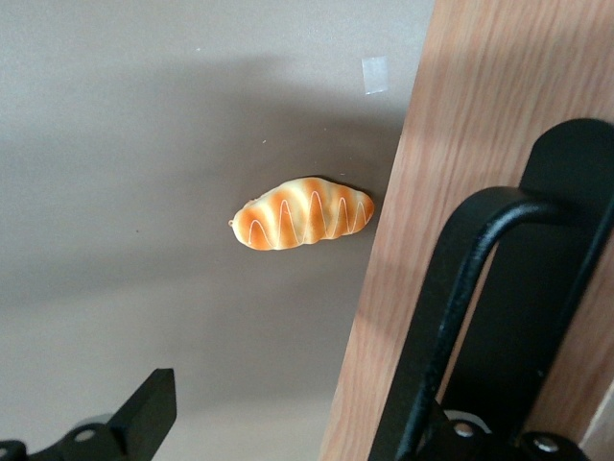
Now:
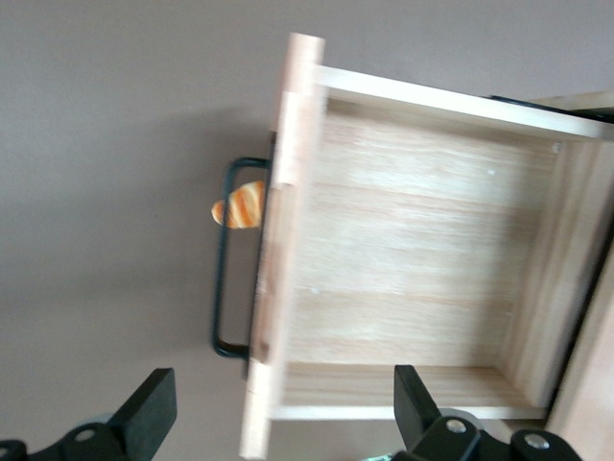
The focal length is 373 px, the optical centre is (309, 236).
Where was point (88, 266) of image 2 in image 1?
[22, 315]
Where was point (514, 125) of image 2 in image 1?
out of view
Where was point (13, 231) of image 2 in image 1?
out of view
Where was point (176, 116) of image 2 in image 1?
[170, 65]
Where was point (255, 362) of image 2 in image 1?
out of view
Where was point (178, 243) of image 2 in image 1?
[174, 272]
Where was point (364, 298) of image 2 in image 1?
hidden
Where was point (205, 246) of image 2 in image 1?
[216, 274]
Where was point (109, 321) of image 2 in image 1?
[64, 392]
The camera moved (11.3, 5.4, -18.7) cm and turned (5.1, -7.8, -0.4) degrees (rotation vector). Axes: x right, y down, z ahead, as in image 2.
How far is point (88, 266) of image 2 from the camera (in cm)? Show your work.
Same point in image 1: (22, 315)
Lens distortion: small
Corrected for the turn = (22, 315) rotated by (-5.1, 7.8, 0.4) degrees = (90, 340)
Parallax in y = 340 − 266 = 74 px
Pixels from centre = 340 − 236 = 104 px
Depth = (focal length × move down − pixels from centre × move ahead) ÷ parallax = (373 × 5.4 − 104 × (-18.7)) ÷ 74 = (2014.2 − (-1944.8)) ÷ 74 = 3959 ÷ 74 = 53.5 cm
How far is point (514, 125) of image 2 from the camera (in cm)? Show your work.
Same point in image 1: out of view, so can't triangulate
Depth ≈ 30.7 cm
